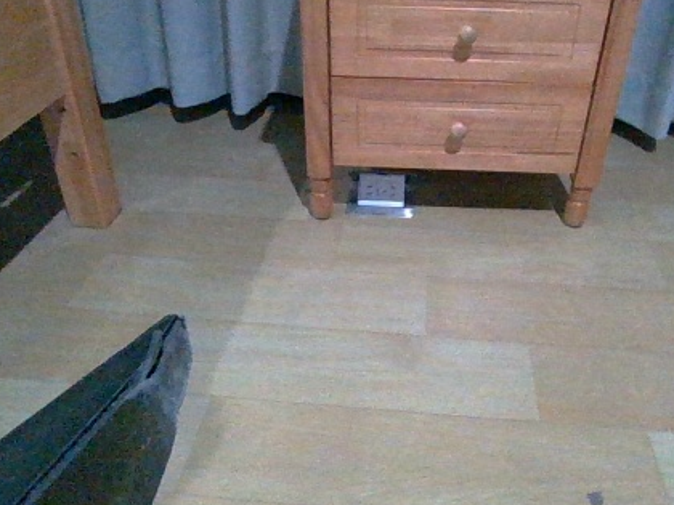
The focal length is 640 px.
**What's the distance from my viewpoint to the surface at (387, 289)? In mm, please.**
about 919 mm

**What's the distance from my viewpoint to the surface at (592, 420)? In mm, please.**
about 708 mm

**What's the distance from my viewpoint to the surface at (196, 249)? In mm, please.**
about 1014 mm

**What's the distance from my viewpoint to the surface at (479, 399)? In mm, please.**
about 741 mm

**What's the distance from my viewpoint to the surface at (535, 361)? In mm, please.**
about 787 mm

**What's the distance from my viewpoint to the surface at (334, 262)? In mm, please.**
about 973 mm

